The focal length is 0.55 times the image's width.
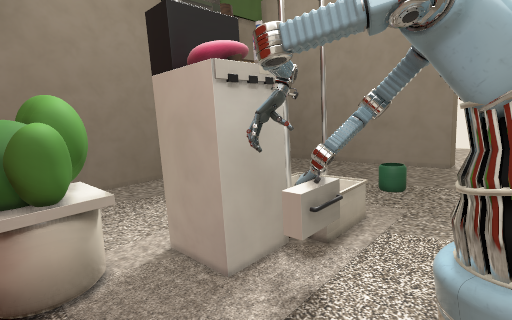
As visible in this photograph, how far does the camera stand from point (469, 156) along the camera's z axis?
68.3cm

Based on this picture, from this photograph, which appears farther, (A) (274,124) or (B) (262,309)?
(A) (274,124)

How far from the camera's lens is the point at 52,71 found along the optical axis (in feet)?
8.120

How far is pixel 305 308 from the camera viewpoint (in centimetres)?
94.5

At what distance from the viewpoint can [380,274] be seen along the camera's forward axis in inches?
43.84

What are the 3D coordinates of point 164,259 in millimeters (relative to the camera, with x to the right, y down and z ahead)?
(-425, 462, 1330)

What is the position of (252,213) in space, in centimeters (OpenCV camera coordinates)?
(-1.5, 22.9, 122.7)

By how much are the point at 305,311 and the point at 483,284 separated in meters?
0.504

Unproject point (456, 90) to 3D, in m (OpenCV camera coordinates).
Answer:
(0.467, -0.162, 0.667)

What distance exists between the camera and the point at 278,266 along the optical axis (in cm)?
120.8

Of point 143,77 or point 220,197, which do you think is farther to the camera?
point 143,77

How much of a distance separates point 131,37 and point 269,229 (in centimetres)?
262.7

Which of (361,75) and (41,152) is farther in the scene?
(361,75)

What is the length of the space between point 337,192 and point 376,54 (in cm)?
267.4

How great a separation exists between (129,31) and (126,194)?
1655mm

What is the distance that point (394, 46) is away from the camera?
305.7cm

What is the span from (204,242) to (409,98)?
2.769 meters

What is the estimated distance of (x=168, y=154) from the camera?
1334 mm

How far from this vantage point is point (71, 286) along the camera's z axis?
1.034m

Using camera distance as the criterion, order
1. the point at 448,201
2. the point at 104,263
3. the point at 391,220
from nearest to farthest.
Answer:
the point at 104,263
the point at 391,220
the point at 448,201

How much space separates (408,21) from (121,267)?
138.5 centimetres

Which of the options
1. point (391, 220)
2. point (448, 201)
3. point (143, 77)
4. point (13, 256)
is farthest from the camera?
point (143, 77)

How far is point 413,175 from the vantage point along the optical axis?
269.0 cm
